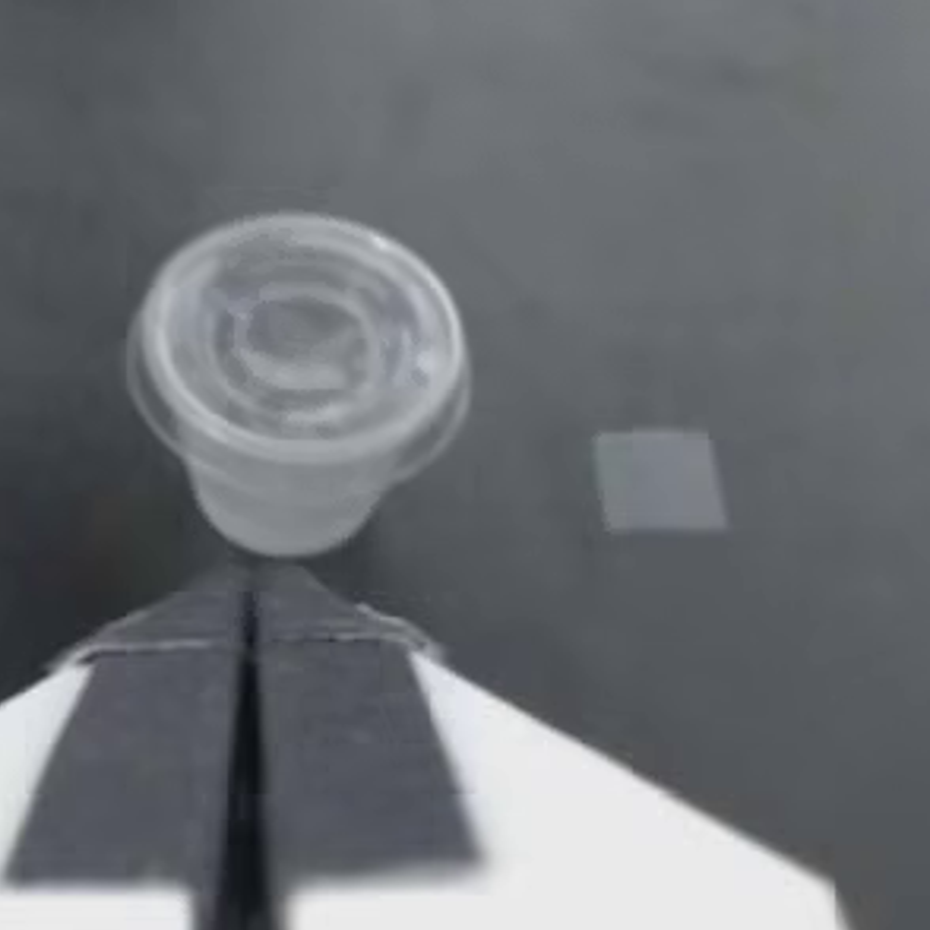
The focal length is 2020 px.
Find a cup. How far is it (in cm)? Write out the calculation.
Position in the image: (295, 343)
Edges: (218, 229), (383, 495)
Span in the image = √((383 - 218)² + (495 - 229)²) = 313 px
Real span ≈ 4.2 cm
Depth = focal length · real span / span in the image = 2020 · 4.2 / 313 = 27.1 cm
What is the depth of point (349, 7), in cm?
35.1
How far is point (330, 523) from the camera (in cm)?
27.7
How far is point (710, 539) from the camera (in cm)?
29.2
